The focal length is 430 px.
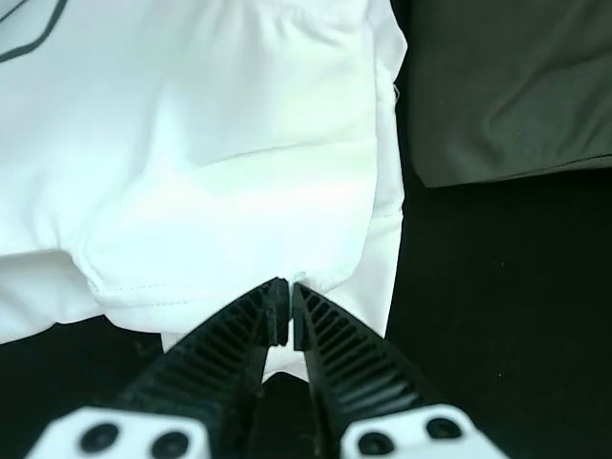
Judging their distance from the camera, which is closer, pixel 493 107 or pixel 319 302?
pixel 319 302

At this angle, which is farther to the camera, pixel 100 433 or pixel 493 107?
pixel 493 107

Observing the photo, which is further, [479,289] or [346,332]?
[479,289]

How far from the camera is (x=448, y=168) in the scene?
17.6 cm

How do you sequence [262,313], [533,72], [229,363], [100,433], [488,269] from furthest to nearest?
1. [488,269]
2. [533,72]
3. [262,313]
4. [229,363]
5. [100,433]

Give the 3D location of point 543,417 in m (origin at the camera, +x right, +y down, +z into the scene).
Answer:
(0.126, 0.104, 0.239)

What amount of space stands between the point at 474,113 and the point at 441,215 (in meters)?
0.06

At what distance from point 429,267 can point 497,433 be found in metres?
0.11

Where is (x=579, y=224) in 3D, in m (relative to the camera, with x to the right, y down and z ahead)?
(0.130, -0.003, 0.215)

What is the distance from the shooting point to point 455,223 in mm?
215

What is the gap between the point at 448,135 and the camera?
0.17 metres

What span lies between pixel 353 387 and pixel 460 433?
0.02 m

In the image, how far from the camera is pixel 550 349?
0.755 feet

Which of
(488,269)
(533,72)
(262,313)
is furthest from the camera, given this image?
(488,269)

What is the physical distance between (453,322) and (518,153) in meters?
0.10

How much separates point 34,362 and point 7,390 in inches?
1.00

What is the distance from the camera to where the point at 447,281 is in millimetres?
221

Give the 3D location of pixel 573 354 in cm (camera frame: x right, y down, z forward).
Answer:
(13.7, 6.6, 23.1)

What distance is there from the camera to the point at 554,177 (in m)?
0.21

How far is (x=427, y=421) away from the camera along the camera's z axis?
0.08 m

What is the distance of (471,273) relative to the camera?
0.22 m

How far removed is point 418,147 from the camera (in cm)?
18.3

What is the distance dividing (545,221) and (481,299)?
5.0 cm
